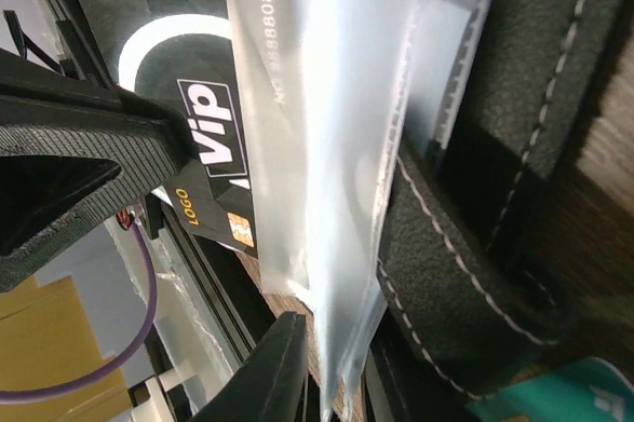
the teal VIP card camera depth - 2.4 in.
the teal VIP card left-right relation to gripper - Right.
